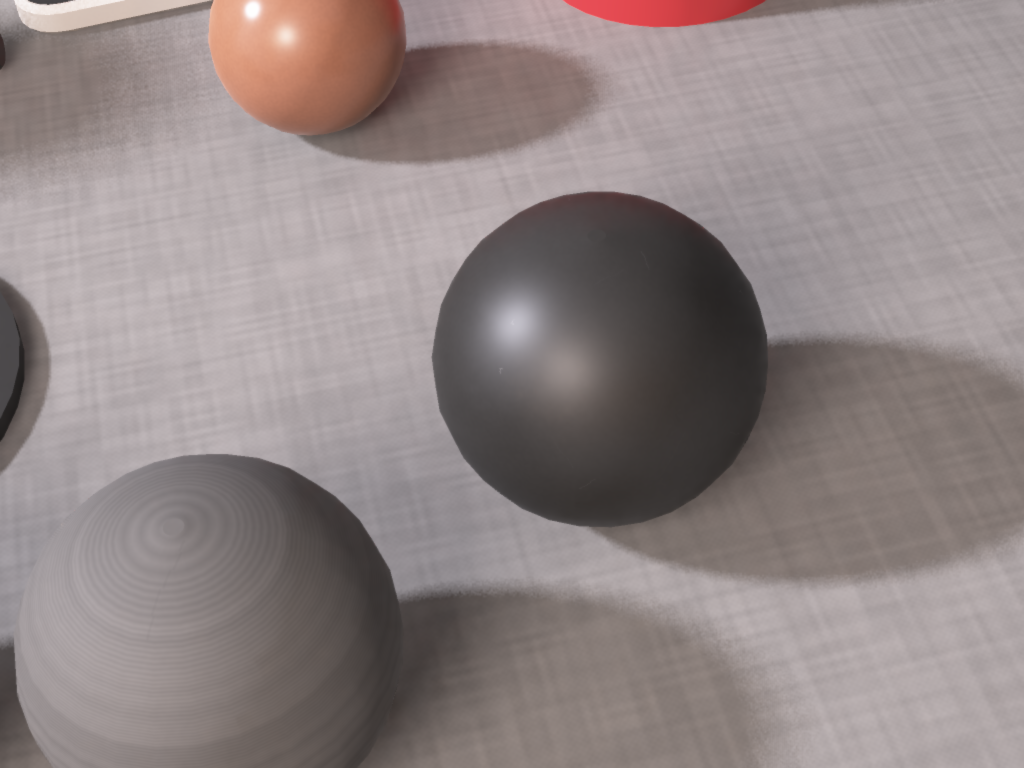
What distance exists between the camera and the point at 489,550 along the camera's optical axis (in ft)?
0.958

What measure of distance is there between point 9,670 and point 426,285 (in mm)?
112

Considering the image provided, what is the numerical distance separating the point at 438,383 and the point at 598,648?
52 millimetres

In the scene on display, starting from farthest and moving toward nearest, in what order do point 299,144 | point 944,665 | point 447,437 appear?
1. point 299,144
2. point 447,437
3. point 944,665

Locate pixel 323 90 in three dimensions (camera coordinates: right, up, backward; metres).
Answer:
(-0.039, 0.061, -0.348)

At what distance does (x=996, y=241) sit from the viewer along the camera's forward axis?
1.109 feet

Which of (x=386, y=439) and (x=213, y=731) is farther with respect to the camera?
(x=386, y=439)

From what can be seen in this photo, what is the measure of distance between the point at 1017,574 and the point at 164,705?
0.146m

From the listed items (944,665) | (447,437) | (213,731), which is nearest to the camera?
(213,731)

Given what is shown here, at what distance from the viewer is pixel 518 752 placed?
0.265m

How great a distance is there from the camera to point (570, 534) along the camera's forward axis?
0.293m

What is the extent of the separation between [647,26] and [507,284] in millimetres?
153

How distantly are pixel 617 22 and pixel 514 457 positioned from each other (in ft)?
0.545

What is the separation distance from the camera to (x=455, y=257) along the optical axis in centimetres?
34.3

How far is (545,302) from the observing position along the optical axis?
25.7 centimetres

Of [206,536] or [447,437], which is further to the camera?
[447,437]

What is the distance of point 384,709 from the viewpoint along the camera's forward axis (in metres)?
0.241

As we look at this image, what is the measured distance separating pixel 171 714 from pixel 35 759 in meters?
0.061

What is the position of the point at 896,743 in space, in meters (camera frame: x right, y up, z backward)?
(0.061, -0.057, -0.262)

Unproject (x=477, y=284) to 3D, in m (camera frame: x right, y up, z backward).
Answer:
(-0.006, 0.016, -0.267)

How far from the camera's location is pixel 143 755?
222mm

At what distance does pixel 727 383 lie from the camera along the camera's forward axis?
0.860 feet
